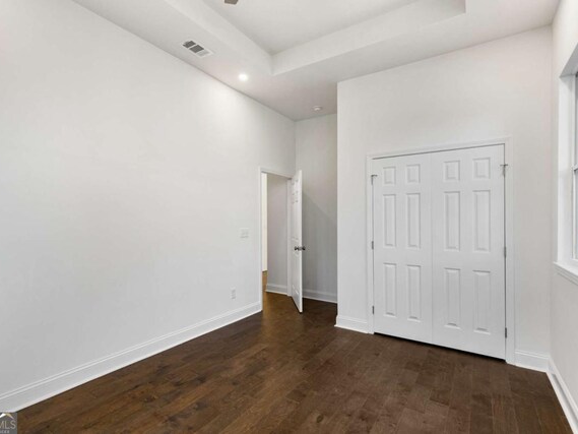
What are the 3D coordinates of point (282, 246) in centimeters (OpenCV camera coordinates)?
(-12, 54, 560)

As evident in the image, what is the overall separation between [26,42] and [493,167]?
162 inches

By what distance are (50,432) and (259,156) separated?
3.73 meters

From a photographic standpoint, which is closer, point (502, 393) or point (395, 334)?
point (502, 393)

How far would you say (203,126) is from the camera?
12.1 ft

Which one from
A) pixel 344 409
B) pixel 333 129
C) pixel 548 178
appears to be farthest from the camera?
pixel 333 129

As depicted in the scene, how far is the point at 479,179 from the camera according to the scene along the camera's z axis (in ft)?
10.2

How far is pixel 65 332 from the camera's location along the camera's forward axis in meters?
2.39

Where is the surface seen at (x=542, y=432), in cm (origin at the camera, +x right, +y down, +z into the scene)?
(162, 138, 202)

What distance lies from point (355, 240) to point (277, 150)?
6.86 feet

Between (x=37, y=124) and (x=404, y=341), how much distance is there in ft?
13.2

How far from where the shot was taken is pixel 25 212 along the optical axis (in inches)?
85.7

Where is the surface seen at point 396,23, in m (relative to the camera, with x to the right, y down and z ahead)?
(1.04, -1.88, 3.02)

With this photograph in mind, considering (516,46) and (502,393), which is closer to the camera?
(502,393)

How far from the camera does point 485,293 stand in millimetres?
3090

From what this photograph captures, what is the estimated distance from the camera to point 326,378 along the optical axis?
8.67ft

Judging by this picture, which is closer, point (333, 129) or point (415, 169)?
point (415, 169)

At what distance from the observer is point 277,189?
5652 mm

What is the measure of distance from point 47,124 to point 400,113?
3.42 meters

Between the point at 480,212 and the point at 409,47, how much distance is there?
182 centimetres

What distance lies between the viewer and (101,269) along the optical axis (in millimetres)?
2642

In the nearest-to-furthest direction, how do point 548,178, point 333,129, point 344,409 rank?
point 344,409 < point 548,178 < point 333,129

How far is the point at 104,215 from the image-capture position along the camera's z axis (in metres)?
2.67
